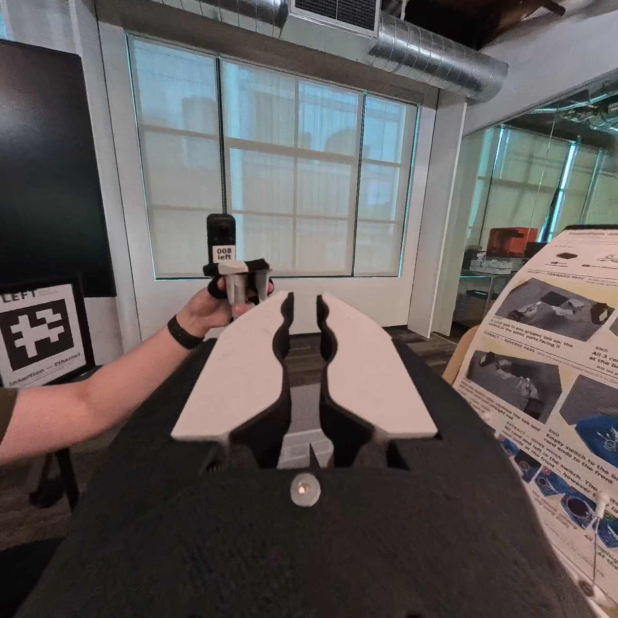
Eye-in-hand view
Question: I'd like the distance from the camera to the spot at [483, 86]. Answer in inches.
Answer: 98.1

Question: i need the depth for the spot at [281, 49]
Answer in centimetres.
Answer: 236.0

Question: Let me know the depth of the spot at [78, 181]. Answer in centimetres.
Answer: 110.1

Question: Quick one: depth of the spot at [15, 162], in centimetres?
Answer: 102.1

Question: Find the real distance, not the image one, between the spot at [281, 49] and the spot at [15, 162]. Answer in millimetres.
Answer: 2409

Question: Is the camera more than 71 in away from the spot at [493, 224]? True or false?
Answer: True.

